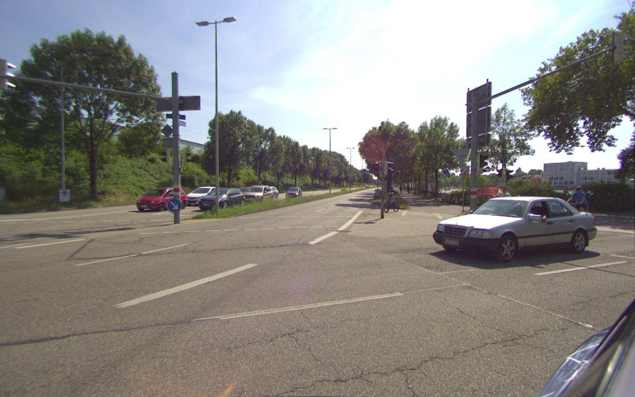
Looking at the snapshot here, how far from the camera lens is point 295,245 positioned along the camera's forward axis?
29.9 ft

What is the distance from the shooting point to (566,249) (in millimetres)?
8576

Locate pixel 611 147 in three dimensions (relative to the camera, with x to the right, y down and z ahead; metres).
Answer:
(21.96, -3.33, 24.21)

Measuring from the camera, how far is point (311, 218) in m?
17.2

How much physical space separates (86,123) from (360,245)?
2861 cm

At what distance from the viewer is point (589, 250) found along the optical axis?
849 cm

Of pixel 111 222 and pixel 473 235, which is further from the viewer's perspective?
pixel 111 222

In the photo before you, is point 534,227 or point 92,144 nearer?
point 534,227

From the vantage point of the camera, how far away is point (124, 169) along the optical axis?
39.2 m

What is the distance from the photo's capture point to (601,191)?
2368 cm

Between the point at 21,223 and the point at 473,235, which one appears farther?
the point at 21,223

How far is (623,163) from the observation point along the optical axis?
1013 inches

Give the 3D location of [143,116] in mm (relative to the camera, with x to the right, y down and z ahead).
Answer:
(-13607, -6029, 26260)

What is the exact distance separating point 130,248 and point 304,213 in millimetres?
12434

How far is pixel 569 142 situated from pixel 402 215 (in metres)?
16.9

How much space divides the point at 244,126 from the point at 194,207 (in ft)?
96.5

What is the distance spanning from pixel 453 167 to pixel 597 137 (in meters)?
13.9

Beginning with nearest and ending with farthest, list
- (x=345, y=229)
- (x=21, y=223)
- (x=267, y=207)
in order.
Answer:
(x=345, y=229) < (x=21, y=223) < (x=267, y=207)

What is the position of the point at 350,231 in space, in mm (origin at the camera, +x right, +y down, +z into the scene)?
(1386, 1306, 12117)

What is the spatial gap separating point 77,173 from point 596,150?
147ft

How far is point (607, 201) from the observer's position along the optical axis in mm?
23317

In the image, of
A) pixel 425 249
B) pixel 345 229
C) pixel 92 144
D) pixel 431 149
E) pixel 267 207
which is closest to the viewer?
pixel 425 249

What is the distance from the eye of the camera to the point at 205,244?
9200 mm
